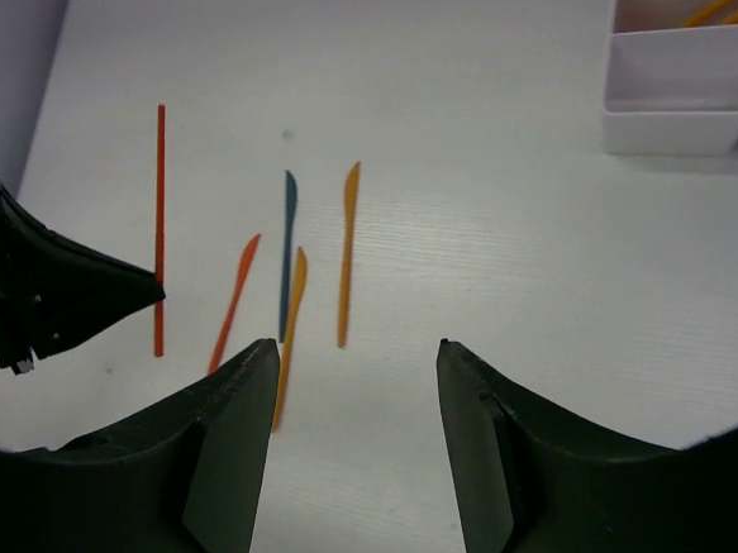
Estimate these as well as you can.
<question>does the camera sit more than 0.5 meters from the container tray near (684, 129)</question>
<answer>no</answer>
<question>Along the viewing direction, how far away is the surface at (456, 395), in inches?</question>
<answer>4.7 inches</answer>
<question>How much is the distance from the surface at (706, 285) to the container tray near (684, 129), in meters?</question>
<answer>0.114 meters</answer>
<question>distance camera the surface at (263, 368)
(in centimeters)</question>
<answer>13.0 centimeters</answer>
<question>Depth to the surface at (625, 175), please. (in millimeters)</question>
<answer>406 millimeters</answer>
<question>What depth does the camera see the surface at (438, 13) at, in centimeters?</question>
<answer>50.6 centimeters</answer>
